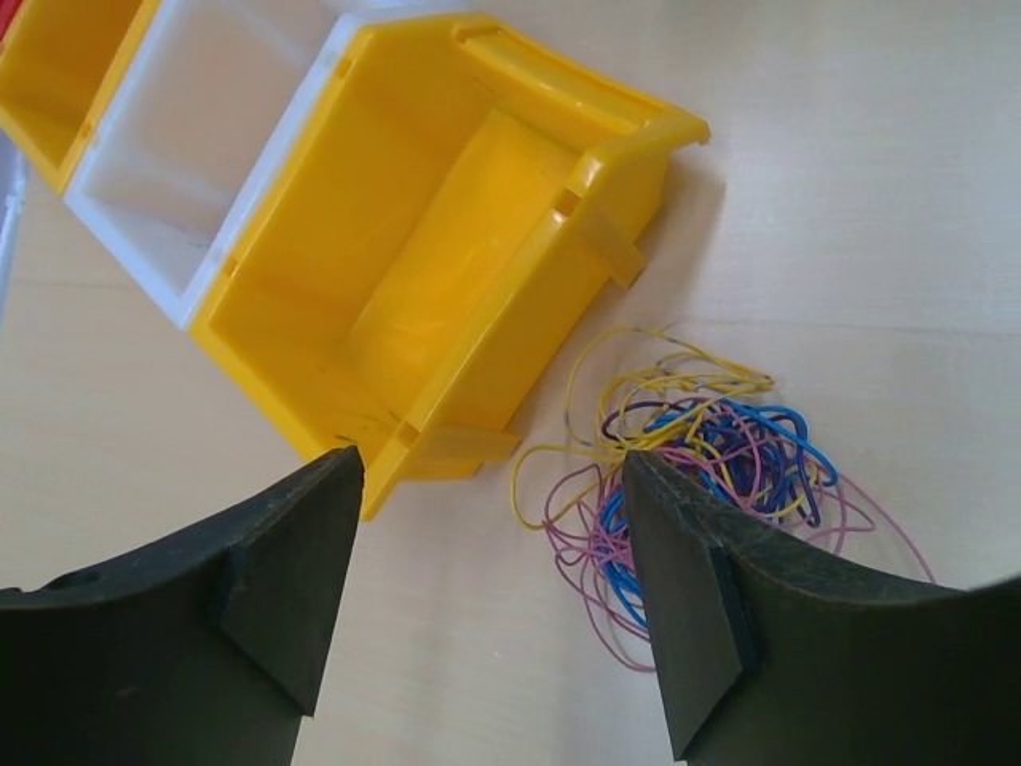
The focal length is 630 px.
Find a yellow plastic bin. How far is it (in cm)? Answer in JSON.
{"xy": [469, 182], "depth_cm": 29.1}
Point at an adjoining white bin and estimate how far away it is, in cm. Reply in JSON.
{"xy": [168, 184], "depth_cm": 32.1}
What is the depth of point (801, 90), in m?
0.236
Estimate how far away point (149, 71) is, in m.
0.286
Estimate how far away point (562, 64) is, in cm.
24.4
